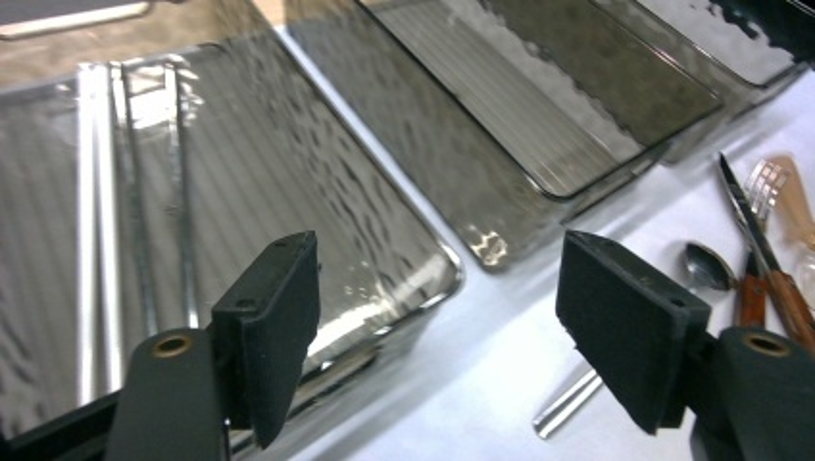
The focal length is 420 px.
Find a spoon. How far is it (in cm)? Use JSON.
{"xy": [712, 273], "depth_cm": 25.4}
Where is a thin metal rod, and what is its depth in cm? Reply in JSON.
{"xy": [172, 72], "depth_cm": 27.6}
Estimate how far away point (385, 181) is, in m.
0.167
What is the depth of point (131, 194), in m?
0.223
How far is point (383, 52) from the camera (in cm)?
22.8
